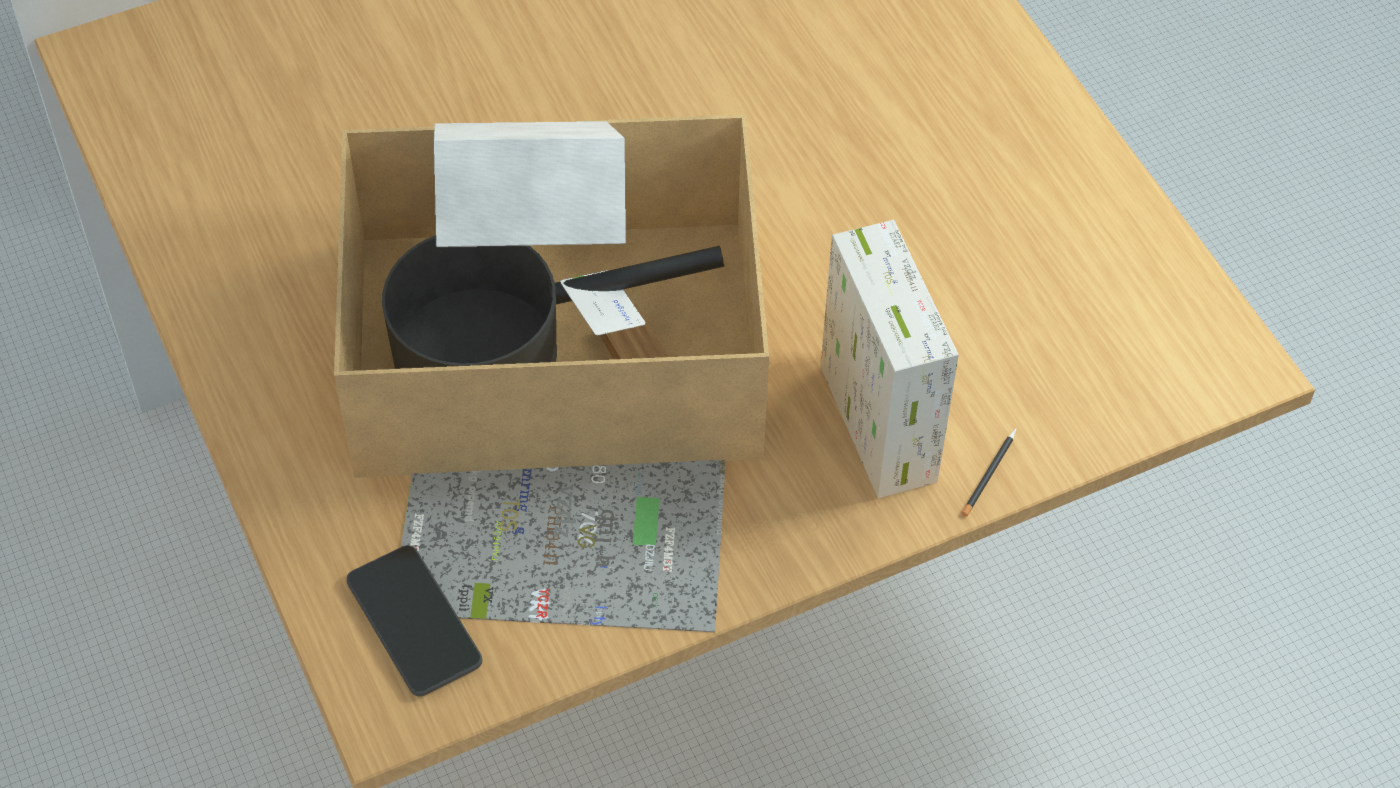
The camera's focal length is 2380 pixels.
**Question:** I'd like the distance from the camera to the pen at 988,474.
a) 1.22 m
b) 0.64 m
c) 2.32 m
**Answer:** c

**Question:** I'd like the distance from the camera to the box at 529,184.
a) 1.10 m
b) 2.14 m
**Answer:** b

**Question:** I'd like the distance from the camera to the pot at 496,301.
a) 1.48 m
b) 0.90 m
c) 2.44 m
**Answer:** c

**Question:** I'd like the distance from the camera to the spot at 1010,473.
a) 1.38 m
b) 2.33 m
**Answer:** b

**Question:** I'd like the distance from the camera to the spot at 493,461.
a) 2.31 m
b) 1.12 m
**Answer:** a

